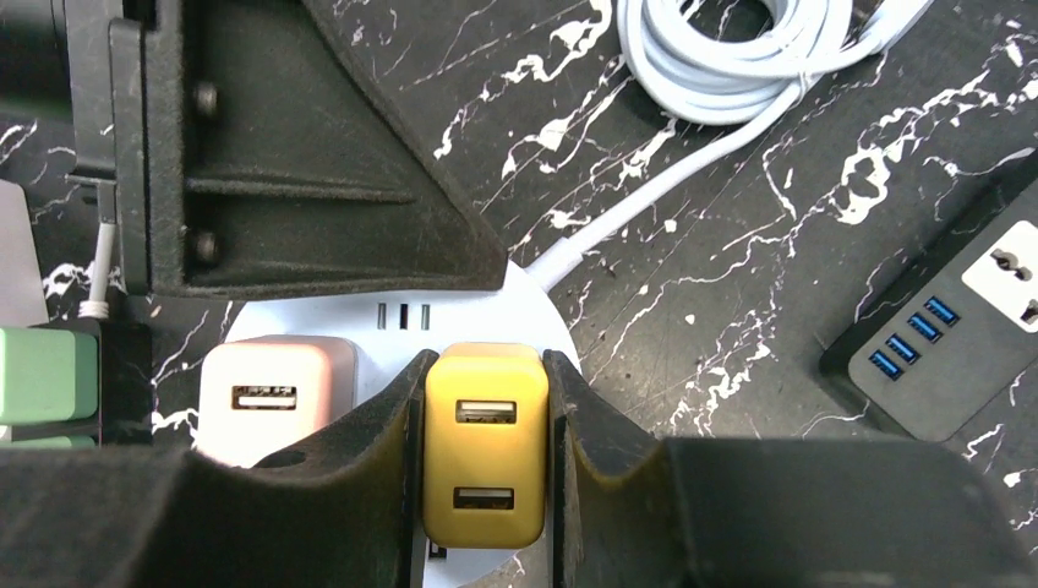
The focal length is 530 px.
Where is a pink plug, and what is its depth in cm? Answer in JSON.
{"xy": [279, 395], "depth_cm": 11.3}
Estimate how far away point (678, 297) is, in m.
0.266
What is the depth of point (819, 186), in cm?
26.7
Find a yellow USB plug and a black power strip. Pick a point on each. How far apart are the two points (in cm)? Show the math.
Yellow USB plug: at (485, 441), depth ≈ 10.9 cm
Black power strip: at (955, 331), depth ≈ 21.6 cm
Difference across the image ≈ 18.7 cm
Depth difference = 21.6 − 10.9 = 10.7 cm
Total distance = √(difference across the image² + depth difference²) = √(18.7² + 10.7²) = 21.5 cm
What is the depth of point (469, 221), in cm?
13.6
